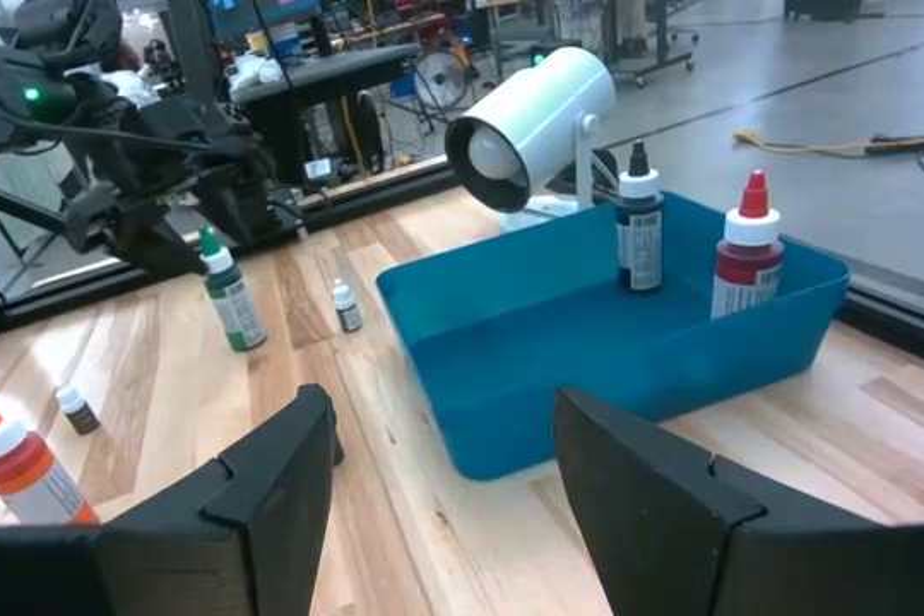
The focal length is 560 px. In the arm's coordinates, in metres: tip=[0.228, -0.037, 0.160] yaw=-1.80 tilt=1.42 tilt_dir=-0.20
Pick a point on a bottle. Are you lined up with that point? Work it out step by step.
Bottle: pixel (23, 471)
Going straight down, the gripper lands: below the image
Offset right in the image ≈ -0.252 m
Offset up in the image ≈ 0.146 m
Image right, in the arm's axes = (cos(yaw), sin(yaw)) = (cos(-1.80), sin(-1.80)) = (-0.227, -0.974)
Image up, in the arm's axes = (-sin(yaw), cos(yaw)) = (0.974, -0.227)
Move = offset right * image right + offset up * image up = -0.252 * (-0.227, -0.974) + 0.146 * (0.974, -0.227) = (0.199, 0.212) m
Target = tip + move = (0.228, -0.037) + (0.199, 0.212) = (0.427, 0.175) m
Distance to move = sqrt(0.199^2 + 0.212^2) = 0.291 m
Lined up (within 0.02 m)? 0.291 >= 0.02, so no
